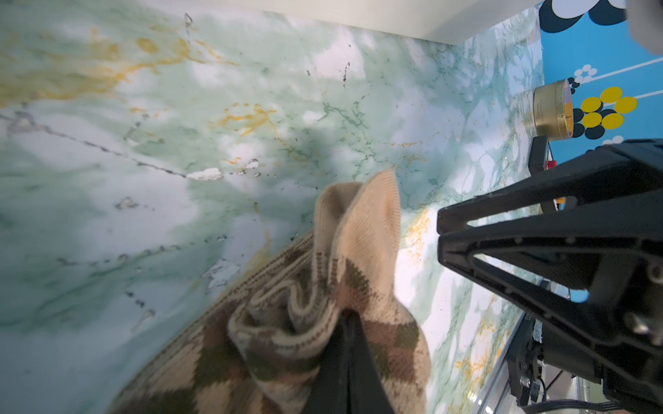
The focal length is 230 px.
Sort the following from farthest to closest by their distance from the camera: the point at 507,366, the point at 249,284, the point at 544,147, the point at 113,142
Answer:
the point at 544,147 → the point at 507,366 → the point at 249,284 → the point at 113,142

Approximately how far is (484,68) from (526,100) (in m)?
0.171

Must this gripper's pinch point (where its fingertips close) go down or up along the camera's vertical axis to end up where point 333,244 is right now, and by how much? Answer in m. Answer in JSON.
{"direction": "up", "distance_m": 0.035}

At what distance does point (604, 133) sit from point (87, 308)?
0.727 metres

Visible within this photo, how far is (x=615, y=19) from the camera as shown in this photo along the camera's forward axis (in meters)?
0.421

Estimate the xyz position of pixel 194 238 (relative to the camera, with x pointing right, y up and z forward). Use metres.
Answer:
(-0.054, -0.016, 0.083)

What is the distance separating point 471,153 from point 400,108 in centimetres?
11.6

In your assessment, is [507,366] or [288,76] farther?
[507,366]

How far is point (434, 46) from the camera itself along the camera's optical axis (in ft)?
0.638

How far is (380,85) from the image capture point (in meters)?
0.150

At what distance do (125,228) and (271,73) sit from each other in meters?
0.077

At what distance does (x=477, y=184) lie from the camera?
241 mm

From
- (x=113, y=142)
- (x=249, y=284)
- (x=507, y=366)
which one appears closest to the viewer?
(x=113, y=142)

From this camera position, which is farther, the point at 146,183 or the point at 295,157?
the point at 295,157

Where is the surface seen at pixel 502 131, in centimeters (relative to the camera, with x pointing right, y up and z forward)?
(19.9, 7.1, 29.5)

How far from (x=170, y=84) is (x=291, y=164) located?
51mm

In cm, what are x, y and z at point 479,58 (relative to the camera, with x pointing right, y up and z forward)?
(14.6, 13.6, 25.4)

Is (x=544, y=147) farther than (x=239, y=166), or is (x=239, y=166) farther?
(x=544, y=147)

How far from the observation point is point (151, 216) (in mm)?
76

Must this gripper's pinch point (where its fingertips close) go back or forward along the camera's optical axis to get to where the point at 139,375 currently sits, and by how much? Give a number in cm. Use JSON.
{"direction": "back", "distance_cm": 2.2}

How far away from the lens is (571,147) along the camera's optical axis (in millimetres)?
502

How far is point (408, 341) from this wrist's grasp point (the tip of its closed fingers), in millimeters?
29

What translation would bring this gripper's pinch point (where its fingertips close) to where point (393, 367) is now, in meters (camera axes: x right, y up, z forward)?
(0.021, -0.017, 0.001)

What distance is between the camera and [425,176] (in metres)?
0.179

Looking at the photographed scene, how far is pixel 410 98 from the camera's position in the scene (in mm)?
170

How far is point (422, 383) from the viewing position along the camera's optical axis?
0.328ft

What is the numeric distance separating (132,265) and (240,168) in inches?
1.76
